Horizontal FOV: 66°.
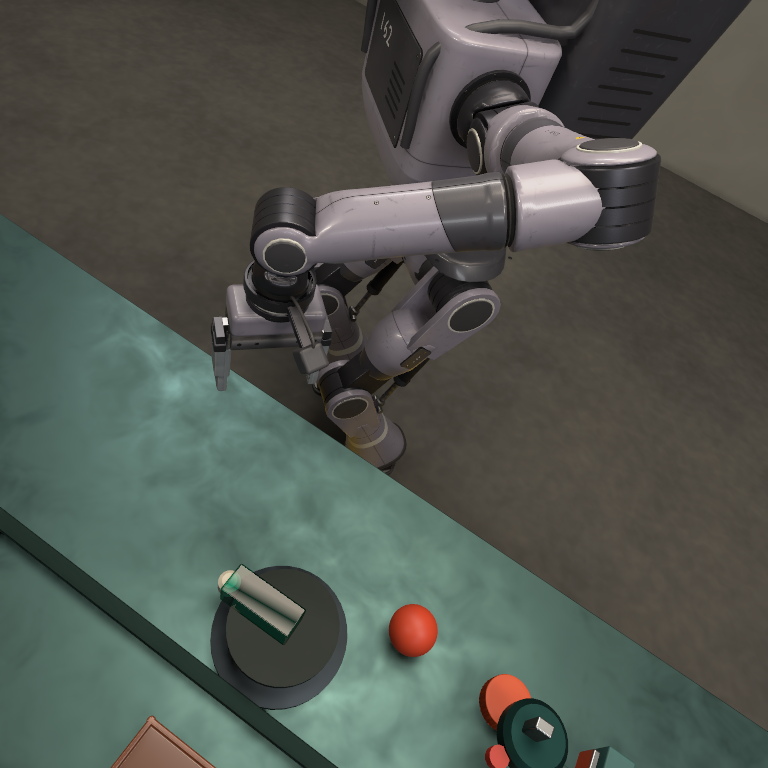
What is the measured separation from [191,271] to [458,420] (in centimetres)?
103.0

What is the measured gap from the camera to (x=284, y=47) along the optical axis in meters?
3.090

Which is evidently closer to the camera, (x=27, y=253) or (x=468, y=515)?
(x=27, y=253)

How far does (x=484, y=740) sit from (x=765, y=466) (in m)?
1.960

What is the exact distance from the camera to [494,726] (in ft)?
2.157

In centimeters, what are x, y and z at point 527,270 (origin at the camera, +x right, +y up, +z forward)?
(59.8, 47.3, 248.3)

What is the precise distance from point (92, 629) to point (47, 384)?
1.068ft

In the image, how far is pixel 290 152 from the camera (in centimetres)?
256.4

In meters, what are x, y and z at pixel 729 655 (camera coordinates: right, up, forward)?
(0.970, -0.762, 1.672)

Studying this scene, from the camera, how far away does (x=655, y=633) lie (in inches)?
65.23

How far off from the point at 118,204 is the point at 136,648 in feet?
6.206

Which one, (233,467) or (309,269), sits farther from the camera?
(233,467)

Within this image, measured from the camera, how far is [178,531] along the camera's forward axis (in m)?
0.705

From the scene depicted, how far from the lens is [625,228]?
20.15 inches

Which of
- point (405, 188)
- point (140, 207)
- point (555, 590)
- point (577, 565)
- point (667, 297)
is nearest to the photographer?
point (405, 188)

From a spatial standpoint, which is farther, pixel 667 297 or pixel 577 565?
pixel 667 297

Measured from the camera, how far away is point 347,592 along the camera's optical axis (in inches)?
28.00

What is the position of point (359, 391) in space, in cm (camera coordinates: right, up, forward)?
(-5.4, -1.7, 131.2)

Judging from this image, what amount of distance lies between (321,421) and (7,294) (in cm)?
104.5

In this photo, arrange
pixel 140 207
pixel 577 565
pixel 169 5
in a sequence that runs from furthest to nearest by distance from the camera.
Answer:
pixel 169 5 > pixel 140 207 > pixel 577 565

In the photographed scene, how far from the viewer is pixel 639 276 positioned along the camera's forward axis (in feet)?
8.714

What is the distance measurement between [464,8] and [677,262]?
93.15 inches

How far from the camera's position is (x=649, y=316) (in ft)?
8.208
